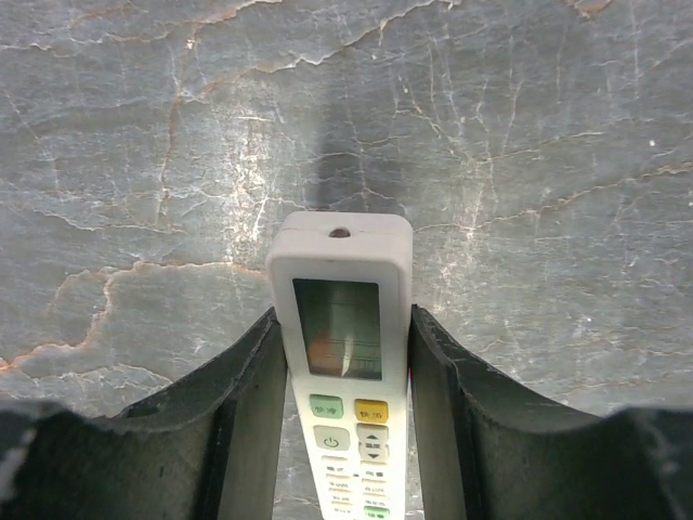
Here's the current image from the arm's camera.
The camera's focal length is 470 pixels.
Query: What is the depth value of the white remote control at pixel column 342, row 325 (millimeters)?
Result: Roughly 124 millimeters.
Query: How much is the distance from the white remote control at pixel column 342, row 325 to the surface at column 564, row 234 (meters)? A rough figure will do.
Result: Roughly 0.10 meters.
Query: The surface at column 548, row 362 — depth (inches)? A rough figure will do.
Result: Maybe 8 inches.
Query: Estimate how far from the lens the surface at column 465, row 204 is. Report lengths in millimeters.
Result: Roughly 171 millimeters.
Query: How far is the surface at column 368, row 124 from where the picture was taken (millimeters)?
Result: Around 162 millimeters.
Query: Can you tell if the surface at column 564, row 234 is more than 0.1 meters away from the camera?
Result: yes
